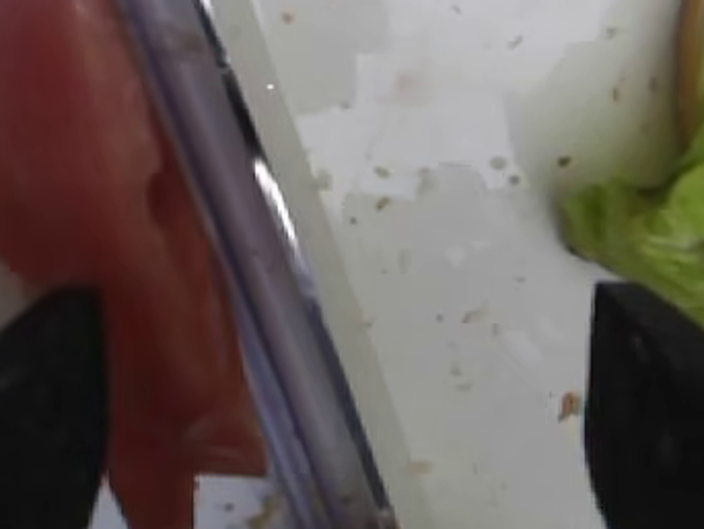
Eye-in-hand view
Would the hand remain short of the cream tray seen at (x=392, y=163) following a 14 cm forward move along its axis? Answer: no
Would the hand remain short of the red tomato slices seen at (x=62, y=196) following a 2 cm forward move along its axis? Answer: no
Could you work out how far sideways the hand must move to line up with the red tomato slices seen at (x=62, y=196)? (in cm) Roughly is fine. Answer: Around 3 cm left.
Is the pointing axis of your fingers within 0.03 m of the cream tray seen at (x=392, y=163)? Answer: yes
